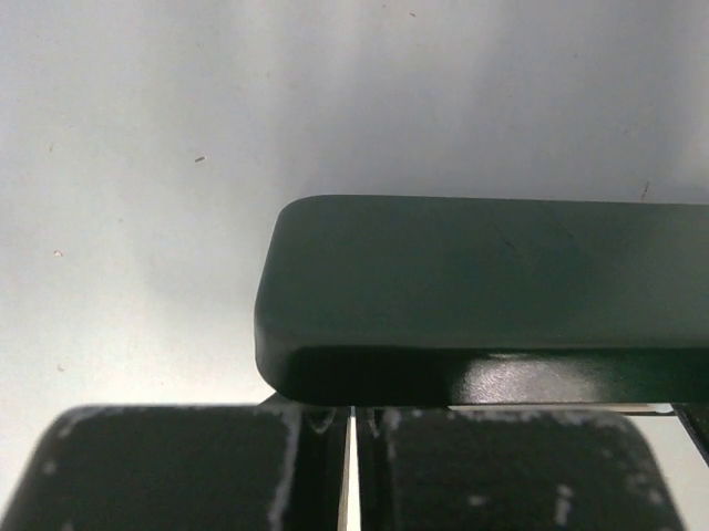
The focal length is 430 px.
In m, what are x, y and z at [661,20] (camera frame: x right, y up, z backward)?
(0.093, 0.076, -0.132)

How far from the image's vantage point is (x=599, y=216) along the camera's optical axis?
13.0 cm

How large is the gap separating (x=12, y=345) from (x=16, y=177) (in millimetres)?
66

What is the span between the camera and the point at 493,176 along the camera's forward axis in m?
0.146

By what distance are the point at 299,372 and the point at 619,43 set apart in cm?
14.0

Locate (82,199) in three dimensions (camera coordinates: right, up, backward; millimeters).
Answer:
(-92, 23, -143)

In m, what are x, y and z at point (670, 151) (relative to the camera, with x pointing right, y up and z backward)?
(0.107, 0.040, -0.146)

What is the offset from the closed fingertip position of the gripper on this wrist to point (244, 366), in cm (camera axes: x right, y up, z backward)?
(-4.3, -2.1, -2.0)

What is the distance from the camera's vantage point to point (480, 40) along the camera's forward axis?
13.1 cm

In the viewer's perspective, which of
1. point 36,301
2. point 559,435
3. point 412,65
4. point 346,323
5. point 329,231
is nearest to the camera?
point 559,435

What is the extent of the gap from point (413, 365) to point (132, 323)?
0.128 m

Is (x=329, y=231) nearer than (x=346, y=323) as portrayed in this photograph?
No

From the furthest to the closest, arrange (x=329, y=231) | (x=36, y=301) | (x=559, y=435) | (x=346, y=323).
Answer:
1. (x=36, y=301)
2. (x=329, y=231)
3. (x=346, y=323)
4. (x=559, y=435)

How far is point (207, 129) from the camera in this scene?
0.137 meters

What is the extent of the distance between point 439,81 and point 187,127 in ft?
0.265

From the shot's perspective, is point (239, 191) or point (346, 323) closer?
point (346, 323)

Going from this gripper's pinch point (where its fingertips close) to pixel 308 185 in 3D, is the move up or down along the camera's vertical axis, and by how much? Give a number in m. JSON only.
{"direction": "up", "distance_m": 0.046}

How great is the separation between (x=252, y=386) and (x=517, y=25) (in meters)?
0.157

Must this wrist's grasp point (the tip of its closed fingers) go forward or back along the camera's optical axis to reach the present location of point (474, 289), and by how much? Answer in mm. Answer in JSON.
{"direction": "back", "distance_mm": 61}

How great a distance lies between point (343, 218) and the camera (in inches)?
4.54

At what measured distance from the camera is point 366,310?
8.0 cm

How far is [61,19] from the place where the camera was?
0.124m

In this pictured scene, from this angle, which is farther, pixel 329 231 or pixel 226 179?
pixel 226 179

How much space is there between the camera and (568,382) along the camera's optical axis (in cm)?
7.8

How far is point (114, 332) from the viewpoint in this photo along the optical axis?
0.162 meters

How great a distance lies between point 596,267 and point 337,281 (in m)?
0.061

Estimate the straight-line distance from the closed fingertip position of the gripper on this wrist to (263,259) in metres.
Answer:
0.039
